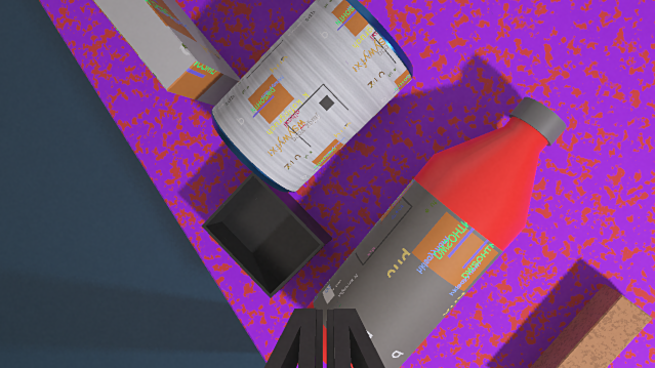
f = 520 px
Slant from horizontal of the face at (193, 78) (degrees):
90 deg
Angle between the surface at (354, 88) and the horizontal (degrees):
37 deg
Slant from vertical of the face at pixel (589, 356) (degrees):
90 deg
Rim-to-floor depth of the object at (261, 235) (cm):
3.0 centimetres
